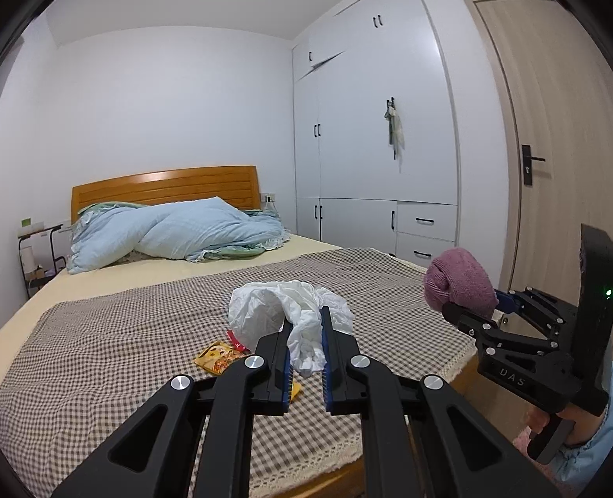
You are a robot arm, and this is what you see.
Between point (x=207, y=179) and point (x=396, y=190), the nearer to the camera turns out to be point (x=396, y=190).
From the viewpoint of this photo, point (x=482, y=269) is 0.16 m away.
The depth of point (x=362, y=110) is 1.52 m.
A string stretched from point (x=207, y=179) to point (x=362, y=110) would measure 1.38 m.
From the viewpoint of this photo, point (x=197, y=85) is 1.73 m away.
In camera coordinates, point (x=140, y=163) has a depth of 1.60 m.
